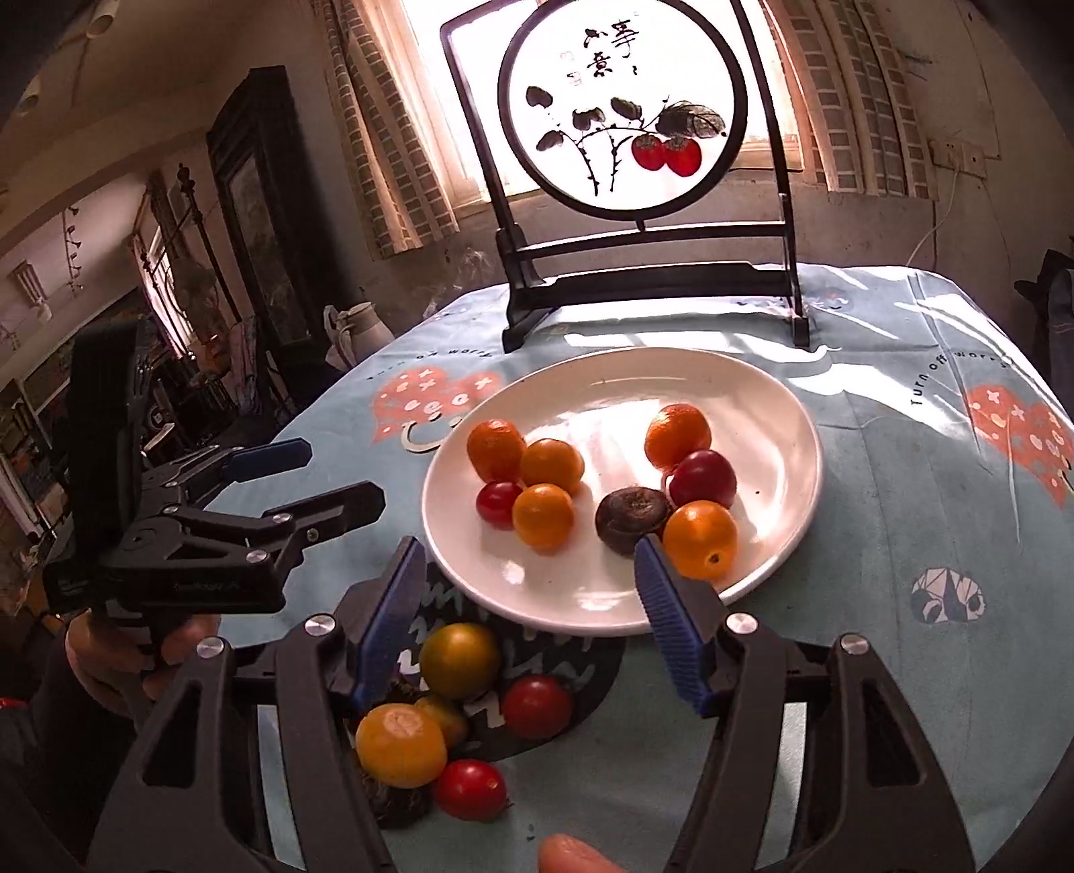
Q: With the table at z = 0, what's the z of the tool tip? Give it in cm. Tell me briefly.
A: The tool tip's height over the table is 8.4 cm.
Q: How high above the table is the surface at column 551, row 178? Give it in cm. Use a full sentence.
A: Measured up from the table, the surface at column 551, row 178 is at 18.2 cm.
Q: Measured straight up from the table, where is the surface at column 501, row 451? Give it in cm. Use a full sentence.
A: The surface at column 501, row 451 is 3.6 cm above the table.
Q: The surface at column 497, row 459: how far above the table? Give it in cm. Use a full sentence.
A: The surface at column 497, row 459 is 3.2 cm above the table.
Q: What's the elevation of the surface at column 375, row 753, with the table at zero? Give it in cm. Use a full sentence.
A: Measured up from the table, the surface at column 375, row 753 is at 4.5 cm.
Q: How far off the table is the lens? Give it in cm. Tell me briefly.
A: The lens's height over the table is 18.6 cm.
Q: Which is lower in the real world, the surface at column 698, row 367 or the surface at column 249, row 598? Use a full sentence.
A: Of the surface at column 698, row 367 and the surface at column 249, row 598, the surface at column 698, row 367 is lower.
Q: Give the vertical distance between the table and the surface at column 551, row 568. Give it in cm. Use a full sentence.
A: Relative to the table, the height of the surface at column 551, row 568 is 0.0 cm.
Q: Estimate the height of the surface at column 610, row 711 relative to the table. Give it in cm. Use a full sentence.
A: Measured up from the table, the surface at column 610, row 711 is at 0.0 cm.
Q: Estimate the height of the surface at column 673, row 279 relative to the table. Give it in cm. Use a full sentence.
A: The surface at column 673, row 279 is 3.8 cm above the table.
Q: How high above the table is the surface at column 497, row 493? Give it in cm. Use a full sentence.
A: The surface at column 497, row 493 is 2.6 cm above the table.
